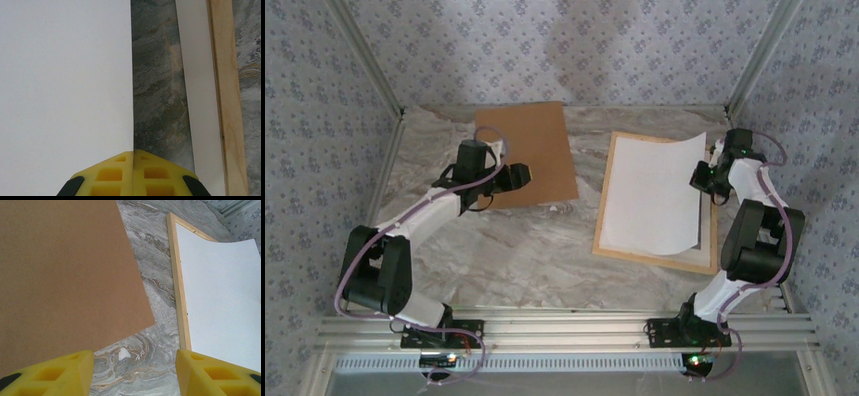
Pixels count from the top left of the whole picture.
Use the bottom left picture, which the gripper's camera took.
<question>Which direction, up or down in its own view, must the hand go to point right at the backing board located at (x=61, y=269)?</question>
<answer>up</answer>
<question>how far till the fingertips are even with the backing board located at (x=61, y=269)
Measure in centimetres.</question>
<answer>14.1 centimeters</answer>
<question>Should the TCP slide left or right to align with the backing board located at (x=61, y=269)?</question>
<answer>left</answer>
